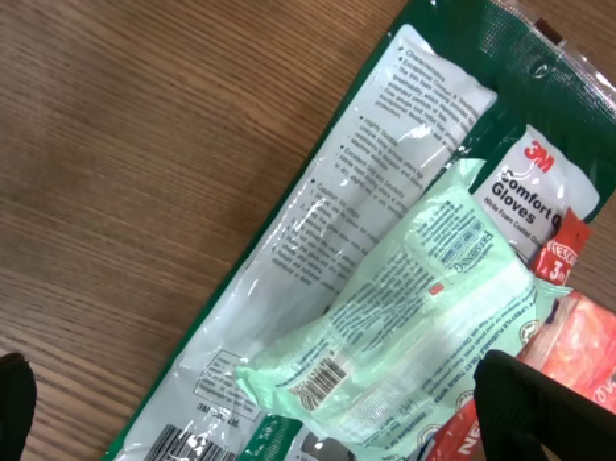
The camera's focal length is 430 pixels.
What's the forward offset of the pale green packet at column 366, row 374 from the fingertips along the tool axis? About 0.051 meters.
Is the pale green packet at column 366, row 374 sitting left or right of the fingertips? Right.
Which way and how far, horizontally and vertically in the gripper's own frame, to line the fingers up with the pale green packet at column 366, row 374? Right: 0.042 meters and down: 0.051 meters.
